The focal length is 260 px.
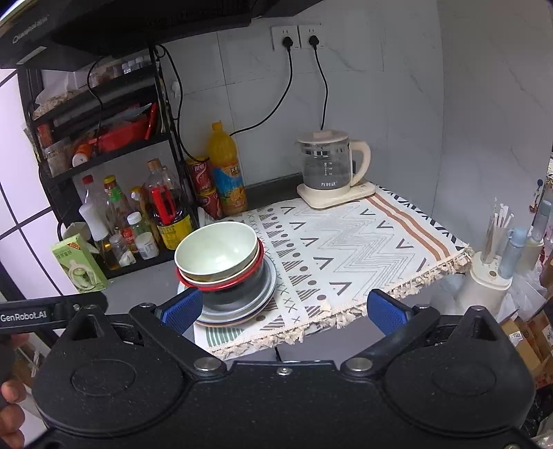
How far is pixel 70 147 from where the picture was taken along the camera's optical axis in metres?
0.496

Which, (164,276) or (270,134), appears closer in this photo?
(164,276)

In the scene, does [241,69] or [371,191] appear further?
[371,191]

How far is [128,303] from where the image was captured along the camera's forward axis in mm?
503

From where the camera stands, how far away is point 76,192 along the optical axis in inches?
23.77

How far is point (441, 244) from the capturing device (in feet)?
1.738

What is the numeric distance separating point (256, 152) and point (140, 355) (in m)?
0.777

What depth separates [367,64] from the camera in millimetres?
736

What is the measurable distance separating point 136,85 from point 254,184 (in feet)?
1.600

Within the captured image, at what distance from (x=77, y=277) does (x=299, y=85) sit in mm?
842

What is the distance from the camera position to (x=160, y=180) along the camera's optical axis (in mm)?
543

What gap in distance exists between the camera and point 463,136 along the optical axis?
892mm

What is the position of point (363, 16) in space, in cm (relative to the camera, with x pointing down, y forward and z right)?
(-73.4, 63.2, 27.7)

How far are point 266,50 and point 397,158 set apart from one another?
68.0 cm

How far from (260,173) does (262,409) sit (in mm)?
810

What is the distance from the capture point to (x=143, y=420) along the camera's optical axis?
34mm

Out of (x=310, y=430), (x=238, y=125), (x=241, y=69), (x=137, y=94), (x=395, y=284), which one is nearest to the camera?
(x=310, y=430)

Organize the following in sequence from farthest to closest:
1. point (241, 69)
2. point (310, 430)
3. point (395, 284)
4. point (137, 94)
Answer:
point (241, 69)
point (137, 94)
point (395, 284)
point (310, 430)

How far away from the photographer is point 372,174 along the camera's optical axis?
3.213 ft

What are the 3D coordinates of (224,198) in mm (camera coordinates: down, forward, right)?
(-86, 731, -173)

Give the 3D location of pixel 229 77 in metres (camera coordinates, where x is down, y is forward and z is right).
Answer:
(-0.429, 0.633, -0.154)

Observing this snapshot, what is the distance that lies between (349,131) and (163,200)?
0.657 meters

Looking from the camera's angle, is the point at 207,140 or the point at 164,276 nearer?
the point at 164,276
